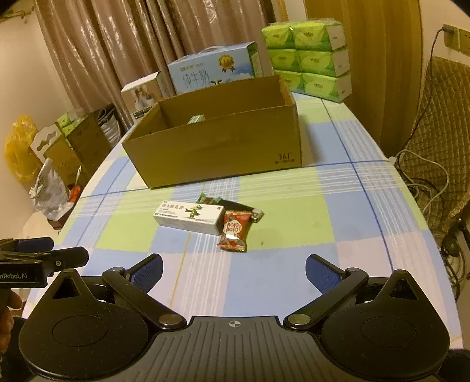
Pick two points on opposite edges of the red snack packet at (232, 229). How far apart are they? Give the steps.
True size ~ 3.4 cm
Opposite edges: (223, 228), (246, 232)
Size in the image = sqrt((246 - 223)**2 + (232 - 228)**2) = 23 px
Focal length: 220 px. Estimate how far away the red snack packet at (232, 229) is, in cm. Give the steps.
Distance from the camera = focal length * true size / size in the image = 220 * 3.4 / 23 = 32.5 cm
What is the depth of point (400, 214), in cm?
27.3
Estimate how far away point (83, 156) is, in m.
1.09
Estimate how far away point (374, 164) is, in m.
0.36
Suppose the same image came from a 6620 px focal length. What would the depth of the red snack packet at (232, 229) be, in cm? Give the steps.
Distance from the camera = focal length * true size / size in the image = 6620 * 3.4 / 23 = 978.6 cm
